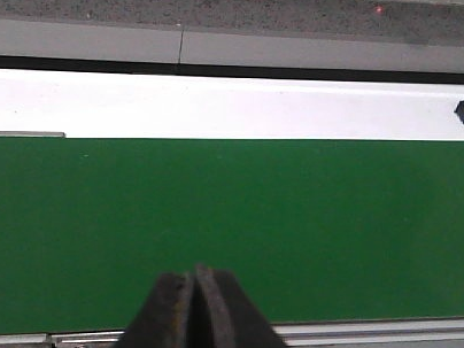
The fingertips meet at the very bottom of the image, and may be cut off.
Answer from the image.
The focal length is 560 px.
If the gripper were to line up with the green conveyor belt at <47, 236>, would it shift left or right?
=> Left
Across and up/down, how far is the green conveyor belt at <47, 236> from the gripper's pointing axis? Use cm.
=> Left by 7.9 cm; down by 7.2 cm
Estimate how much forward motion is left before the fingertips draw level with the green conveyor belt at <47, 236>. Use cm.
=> 19.9 cm
